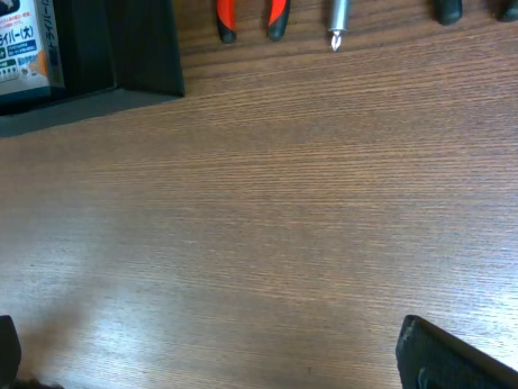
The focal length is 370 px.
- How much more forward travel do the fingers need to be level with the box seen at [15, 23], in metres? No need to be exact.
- 0.27 m
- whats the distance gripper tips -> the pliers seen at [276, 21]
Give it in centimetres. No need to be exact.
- 22 cm
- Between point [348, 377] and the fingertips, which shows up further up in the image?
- the fingertips
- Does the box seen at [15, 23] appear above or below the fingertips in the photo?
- above
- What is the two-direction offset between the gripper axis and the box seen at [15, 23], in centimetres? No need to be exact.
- left: 17 cm, up: 8 cm
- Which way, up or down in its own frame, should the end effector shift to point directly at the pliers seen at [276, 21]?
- up
